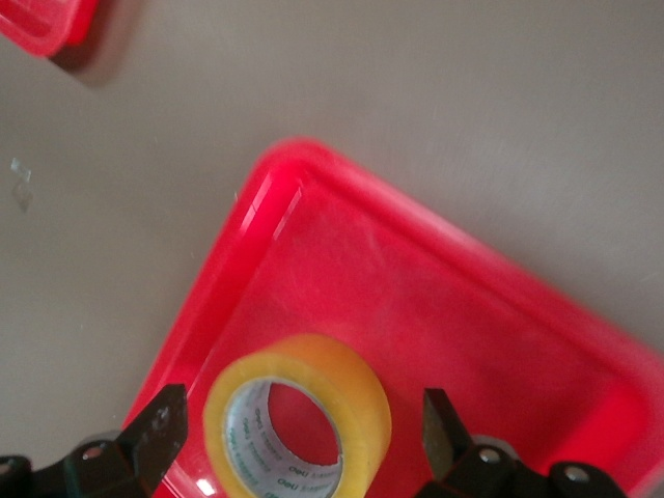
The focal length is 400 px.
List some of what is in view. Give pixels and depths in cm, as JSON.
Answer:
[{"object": "pale core", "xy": [275, 430], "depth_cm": 29.7}]

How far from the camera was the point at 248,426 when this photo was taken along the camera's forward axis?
27.5 centimetres

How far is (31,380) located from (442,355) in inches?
16.33

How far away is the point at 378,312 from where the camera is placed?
10.36 inches

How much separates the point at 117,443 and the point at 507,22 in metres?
0.270

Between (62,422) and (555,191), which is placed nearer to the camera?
(555,191)

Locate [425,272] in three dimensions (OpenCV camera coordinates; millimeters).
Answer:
(57, 13, 250)

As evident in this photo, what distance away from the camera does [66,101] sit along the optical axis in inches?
14.52

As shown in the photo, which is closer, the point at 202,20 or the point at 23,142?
the point at 202,20

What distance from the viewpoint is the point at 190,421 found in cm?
32.8

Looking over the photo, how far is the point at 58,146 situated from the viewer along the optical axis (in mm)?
376

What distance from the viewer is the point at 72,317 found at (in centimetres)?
38.0

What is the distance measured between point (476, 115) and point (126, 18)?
0.993 ft

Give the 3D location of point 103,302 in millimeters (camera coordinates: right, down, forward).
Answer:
(-211, 47, 363)

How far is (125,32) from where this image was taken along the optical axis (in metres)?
0.338

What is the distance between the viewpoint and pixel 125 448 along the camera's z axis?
113 mm

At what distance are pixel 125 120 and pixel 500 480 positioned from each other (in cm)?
37.1

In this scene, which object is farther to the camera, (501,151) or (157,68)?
(157,68)
